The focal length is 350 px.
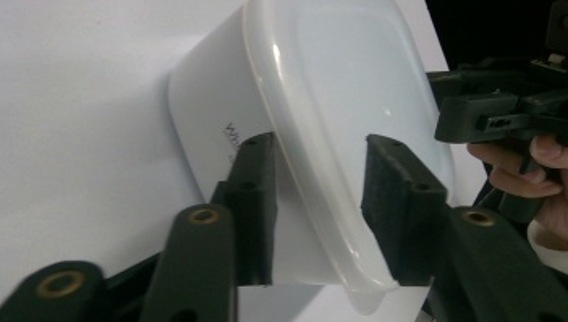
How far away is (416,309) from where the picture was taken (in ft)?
0.853

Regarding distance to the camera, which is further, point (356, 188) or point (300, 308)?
point (300, 308)

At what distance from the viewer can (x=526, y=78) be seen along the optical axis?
21.9 centimetres

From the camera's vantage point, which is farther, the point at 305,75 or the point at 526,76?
the point at 526,76

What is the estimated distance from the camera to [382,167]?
9.0 centimetres

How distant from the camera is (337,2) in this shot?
13.2 cm

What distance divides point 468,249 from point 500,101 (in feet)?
0.458

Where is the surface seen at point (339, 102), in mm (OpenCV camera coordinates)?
(19, -20, 123)

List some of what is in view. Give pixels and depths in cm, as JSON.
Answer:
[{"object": "container", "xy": [335, 76], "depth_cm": 12.5}]

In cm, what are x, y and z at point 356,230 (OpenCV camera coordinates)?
(2.2, 2.1, 10.2)

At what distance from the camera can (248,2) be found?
109mm

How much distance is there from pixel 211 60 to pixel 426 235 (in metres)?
0.089

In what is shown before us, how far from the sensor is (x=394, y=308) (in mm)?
238

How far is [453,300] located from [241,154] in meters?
0.059

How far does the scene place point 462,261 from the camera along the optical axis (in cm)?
6.2

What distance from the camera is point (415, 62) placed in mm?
178

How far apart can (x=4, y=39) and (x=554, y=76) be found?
26.7 centimetres

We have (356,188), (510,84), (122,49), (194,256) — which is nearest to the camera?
(194,256)
